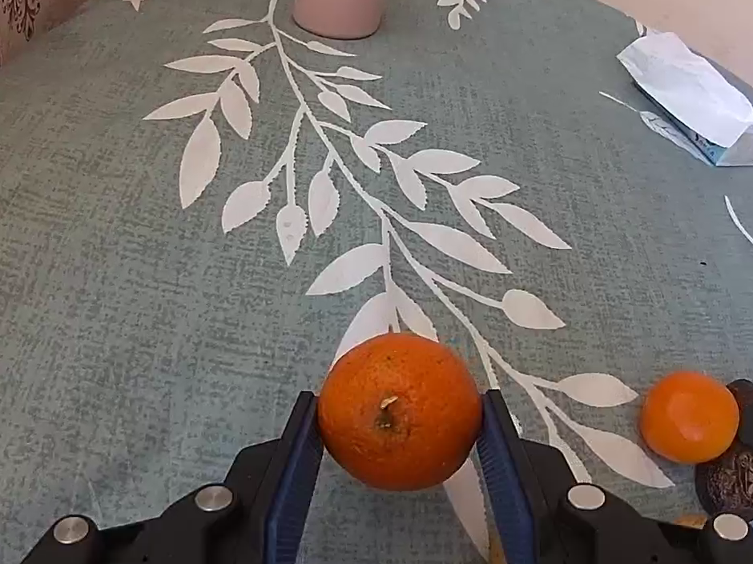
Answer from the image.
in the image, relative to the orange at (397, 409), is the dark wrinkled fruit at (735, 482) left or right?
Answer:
right
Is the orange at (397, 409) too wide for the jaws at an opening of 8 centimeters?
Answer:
no
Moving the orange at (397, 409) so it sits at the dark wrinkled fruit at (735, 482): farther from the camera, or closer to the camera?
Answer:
farther
